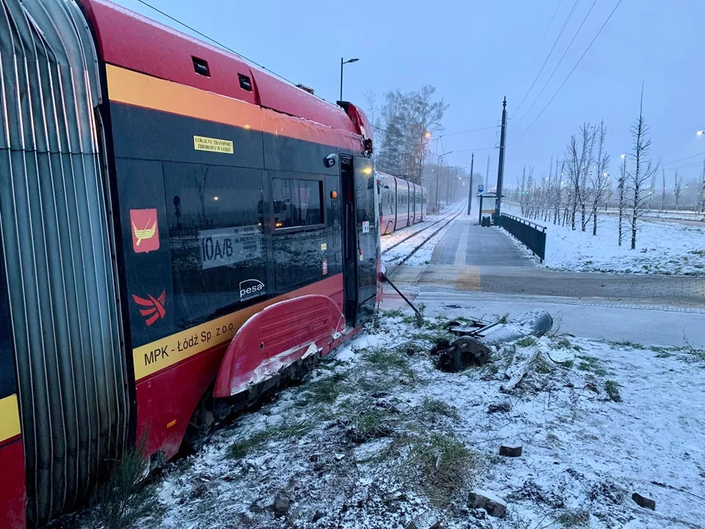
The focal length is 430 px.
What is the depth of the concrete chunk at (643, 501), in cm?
302.7
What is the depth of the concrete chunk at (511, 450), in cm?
359.6
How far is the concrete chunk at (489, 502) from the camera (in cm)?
299.8
